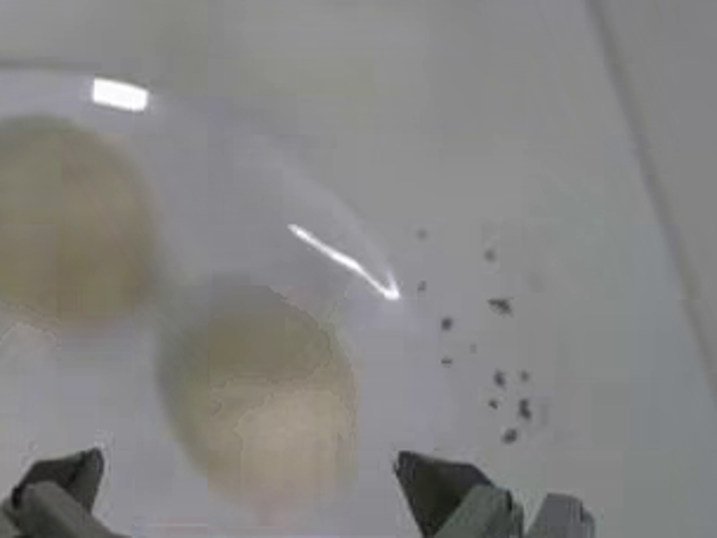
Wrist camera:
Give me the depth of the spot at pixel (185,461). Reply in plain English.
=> Estimated at 0.310 metres.
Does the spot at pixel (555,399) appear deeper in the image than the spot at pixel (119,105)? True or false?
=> True
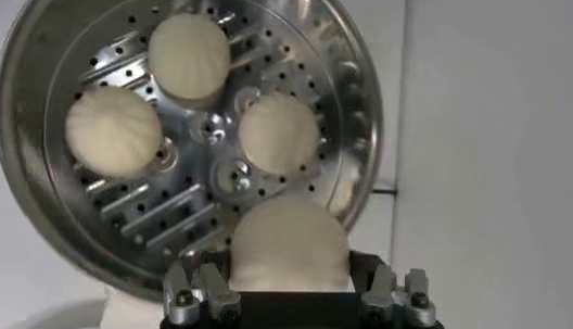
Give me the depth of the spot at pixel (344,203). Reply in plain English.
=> Estimated at 0.318 metres.
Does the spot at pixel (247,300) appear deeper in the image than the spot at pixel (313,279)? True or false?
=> False
